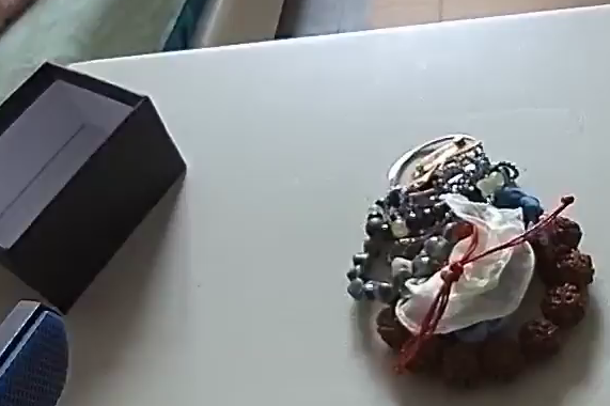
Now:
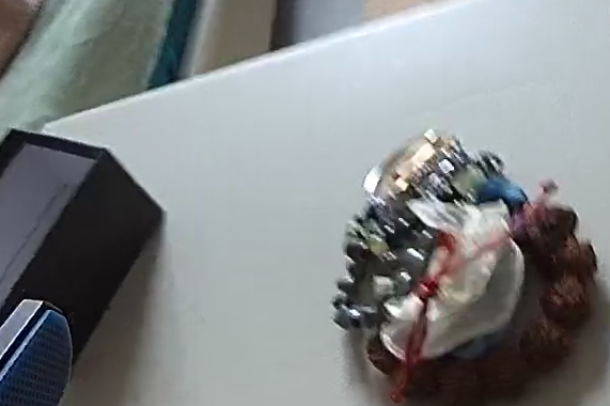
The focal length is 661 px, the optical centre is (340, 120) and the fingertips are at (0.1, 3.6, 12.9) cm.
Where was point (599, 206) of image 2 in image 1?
[602, 226]
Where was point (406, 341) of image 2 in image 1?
[423, 317]
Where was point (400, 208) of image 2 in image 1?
[424, 198]
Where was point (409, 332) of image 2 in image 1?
[427, 309]
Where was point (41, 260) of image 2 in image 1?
[66, 195]
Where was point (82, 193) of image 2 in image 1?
[116, 136]
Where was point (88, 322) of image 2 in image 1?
[99, 256]
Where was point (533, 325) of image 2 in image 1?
[532, 321]
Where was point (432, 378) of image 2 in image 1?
[437, 354]
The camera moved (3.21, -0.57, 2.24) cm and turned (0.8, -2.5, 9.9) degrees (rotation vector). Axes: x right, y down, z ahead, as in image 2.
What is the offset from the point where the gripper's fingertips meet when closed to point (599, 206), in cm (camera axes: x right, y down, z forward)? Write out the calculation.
Match in image 1: (602, 226)
Lens distortion: noticeable, but triangulation still works here
With the camera's turn undone = (602, 226) rotated by (-0.8, 2.5, -9.9) degrees = (652, 187)
Shift in x = 652 - 599 = 53 px
Pixels from centre = 652 - 340 = 312 px
Depth = (focal length * move right - pixels from centre * move ahead) / shift = (661 * 3.21 - 312 * 2.24) / 53 = (2121.81 - 698.88) / 53 = 1422.93 / 53 = 26.8 cm
Right of the camera ≈ 11.2 cm
Down from the camera ≈ 3.7 cm
Offset = (right, down, depth) - fingertips = (11.2, 3.7, 26.8) - (0.1, 3.6, 12.9) = (11.1, 0.1, 13.9) cm
Is that point where the fingertips would close? no
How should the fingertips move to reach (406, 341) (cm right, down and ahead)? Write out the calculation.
Match in image 1: (423, 317)
Lens distortion: small
With the camera's turn undone = (423, 317) rotated by (-0.8, 2.5, -9.9) degrees = (487, 309)
Shift in x = 487 - 406 = 81 px
Pixels from centre = 487 - 340 = 147 px
Depth = (focal length * move right - pixels from centre * move ahead) / shift = (661 * 3.21 - 147 * 2.24) / 81 = (2121.81 - 329.28) / 81 = 1792.53 / 81 = 22.1 cm
Right of the camera ≈ 2.3 cm
Down from the camera ≈ 7.7 cm
Offset = (right, down, depth) - fingertips = (2.3, 7.7, 22.1) - (0.1, 3.6, 12.9) = (2.2, 4.1, 9.2) cm
Is that point where the fingertips would close? no
